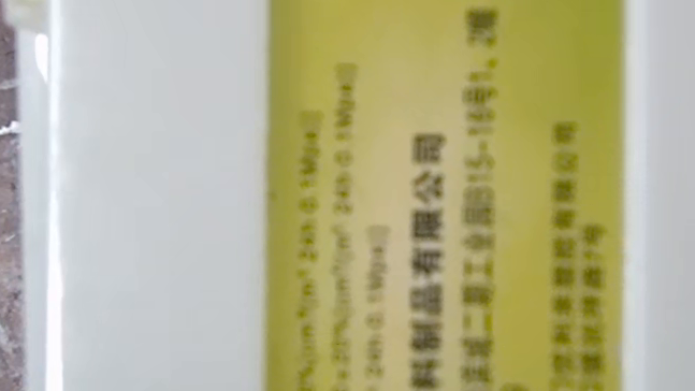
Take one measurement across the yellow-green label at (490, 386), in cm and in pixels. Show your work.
Real span ≈ 2.8 cm
Opposite edges: (267, 384), (618, 388)
Apparent span = √((618 - 267)² + (388 - 384)²) = 351 px
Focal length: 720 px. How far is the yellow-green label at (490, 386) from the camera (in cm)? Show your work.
Distance = focal length · real span / apparent span = 720 · 2.8 / 351 = 5.7 cm
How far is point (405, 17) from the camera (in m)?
0.060
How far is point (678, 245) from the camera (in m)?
0.058
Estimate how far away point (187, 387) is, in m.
0.058
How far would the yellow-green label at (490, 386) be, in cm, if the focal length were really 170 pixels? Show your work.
Distance = focal length · real span / apparent span = 170 · 2.8 / 351 = 1.4 cm
